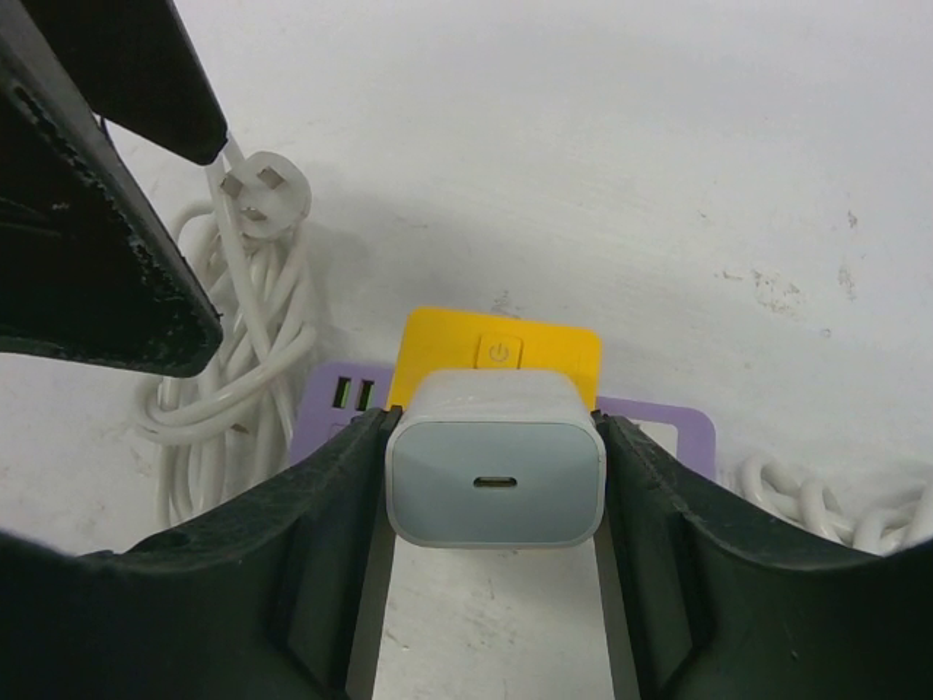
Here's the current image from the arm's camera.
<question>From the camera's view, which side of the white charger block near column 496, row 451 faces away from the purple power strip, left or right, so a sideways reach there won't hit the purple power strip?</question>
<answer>right</answer>
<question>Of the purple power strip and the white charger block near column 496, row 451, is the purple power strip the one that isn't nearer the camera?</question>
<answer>yes</answer>
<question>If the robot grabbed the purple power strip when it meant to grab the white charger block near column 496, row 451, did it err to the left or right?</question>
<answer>left</answer>
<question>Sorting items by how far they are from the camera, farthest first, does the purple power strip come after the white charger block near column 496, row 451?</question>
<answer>no</answer>
